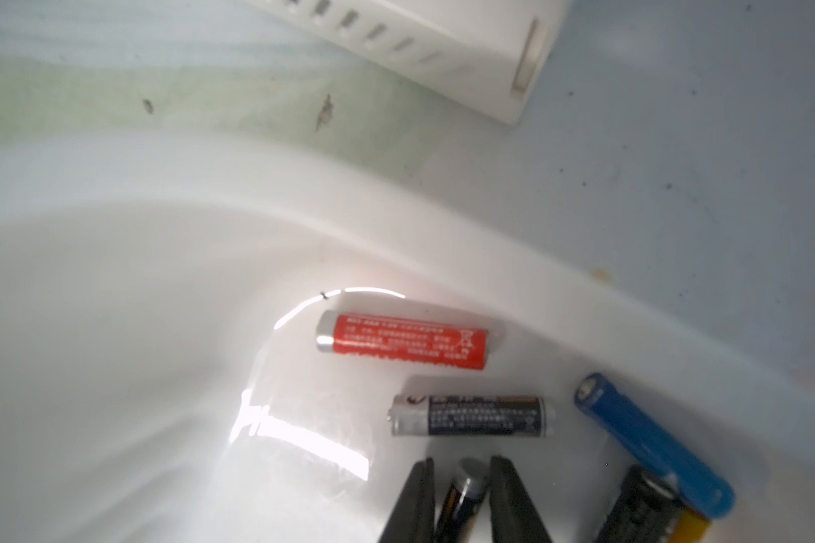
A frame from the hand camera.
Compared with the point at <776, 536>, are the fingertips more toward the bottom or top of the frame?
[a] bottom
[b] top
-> b
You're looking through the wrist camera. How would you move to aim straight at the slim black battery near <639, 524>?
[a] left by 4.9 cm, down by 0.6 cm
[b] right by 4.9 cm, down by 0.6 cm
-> b
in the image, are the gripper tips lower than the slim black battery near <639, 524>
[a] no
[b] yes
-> a
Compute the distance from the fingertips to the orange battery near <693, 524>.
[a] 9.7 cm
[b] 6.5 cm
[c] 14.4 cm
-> b
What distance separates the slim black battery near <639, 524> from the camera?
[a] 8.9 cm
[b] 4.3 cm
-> a
